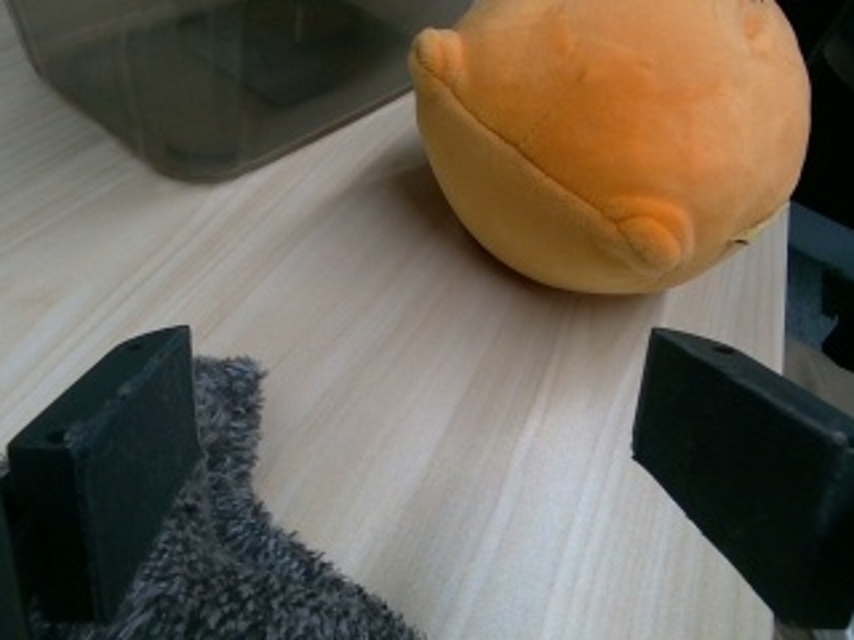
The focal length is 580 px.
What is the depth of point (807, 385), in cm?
35.3
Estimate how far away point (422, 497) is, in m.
0.169
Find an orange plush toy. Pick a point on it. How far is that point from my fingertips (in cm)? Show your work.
Where the fingertips would meet: pixel (415, 358), depth ≈ 11.4 cm
Orange plush toy: pixel (612, 137), depth ≈ 16.6 cm
Forward = object depth − fingertip depth = 16.6 − 11.4 = 5.2 cm
Right of the fingertips ≈ 6.1 cm
Down from the fingertips ≈ -6.0 cm
Straight-line distance = √(forward² + right² + down²) = √(5.2² + 6.1² + (-6.0)²) = 10.0 cm
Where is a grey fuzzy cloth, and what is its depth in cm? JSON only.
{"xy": [241, 590], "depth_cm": 11.5}
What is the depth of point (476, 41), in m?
0.184
